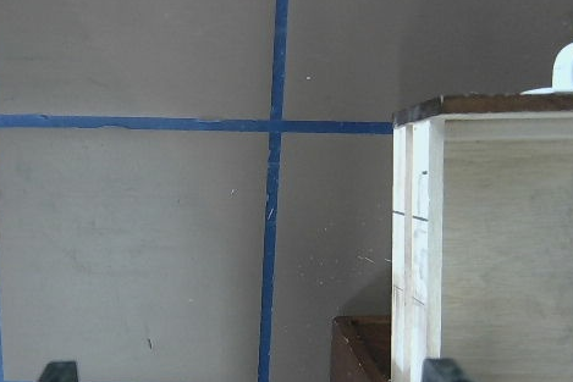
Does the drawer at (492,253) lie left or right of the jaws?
Right.
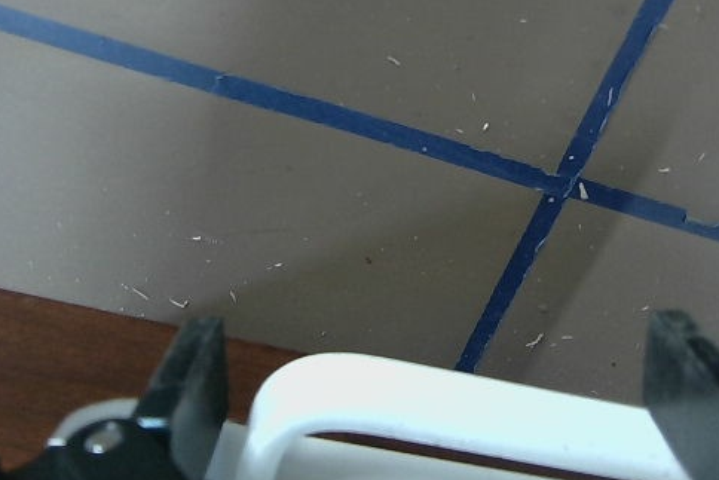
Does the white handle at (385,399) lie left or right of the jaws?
Left.
